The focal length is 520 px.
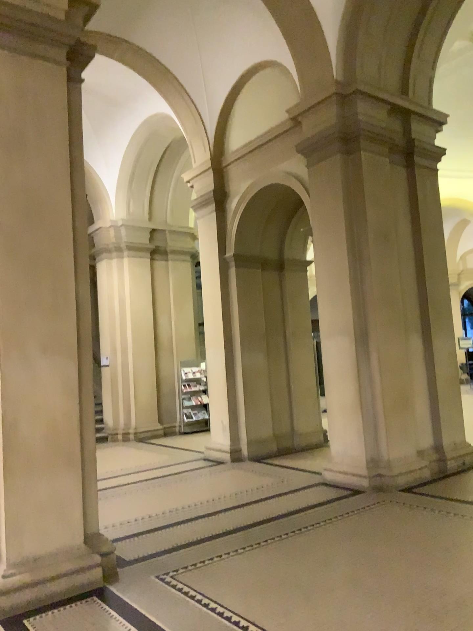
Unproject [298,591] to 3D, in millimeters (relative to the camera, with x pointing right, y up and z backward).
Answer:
(404, -1826, -3385)

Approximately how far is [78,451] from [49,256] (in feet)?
4.82

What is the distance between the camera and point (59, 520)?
3730 millimetres

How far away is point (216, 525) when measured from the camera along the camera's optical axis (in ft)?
15.7

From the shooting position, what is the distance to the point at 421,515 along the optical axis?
4773 mm

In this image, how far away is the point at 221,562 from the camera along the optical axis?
3938 millimetres

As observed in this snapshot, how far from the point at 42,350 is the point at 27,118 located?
172cm

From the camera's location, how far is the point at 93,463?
162 inches

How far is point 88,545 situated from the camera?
151 inches

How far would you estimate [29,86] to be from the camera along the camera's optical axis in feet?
12.9

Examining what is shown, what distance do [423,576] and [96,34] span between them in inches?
189

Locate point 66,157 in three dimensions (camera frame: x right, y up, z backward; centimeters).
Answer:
(-130, 116, -403)

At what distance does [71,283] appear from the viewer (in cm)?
393

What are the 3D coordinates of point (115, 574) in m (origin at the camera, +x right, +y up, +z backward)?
(-0.88, -1.95, -3.84)

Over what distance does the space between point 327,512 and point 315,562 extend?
117 cm

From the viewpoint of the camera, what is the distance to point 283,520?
15.9 ft
